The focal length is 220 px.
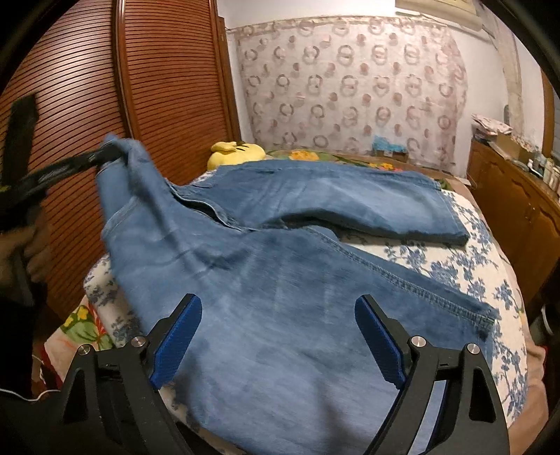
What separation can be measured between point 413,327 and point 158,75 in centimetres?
118.5

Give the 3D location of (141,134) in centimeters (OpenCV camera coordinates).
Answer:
(-58.2, -44.5, 70.8)

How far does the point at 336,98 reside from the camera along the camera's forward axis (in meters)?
1.653

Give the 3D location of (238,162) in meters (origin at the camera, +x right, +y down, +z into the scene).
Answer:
(-0.221, -0.415, 1.101)

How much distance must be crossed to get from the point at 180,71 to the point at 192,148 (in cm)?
44.0

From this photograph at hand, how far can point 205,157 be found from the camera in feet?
3.669

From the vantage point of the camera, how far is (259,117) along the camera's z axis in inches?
80.17

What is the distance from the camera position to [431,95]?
1243 millimetres

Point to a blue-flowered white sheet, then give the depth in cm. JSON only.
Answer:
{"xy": [455, 270], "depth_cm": 23.7}

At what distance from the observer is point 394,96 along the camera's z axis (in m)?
1.419

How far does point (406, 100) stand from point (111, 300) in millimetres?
2212

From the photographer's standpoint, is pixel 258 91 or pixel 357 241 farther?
pixel 258 91

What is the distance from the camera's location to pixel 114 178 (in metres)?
0.189

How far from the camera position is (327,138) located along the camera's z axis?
1930 mm

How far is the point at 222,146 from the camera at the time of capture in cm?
110.4

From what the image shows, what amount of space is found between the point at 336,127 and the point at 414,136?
2.470 feet

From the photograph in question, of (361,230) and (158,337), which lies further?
(361,230)

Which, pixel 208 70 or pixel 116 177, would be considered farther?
pixel 208 70
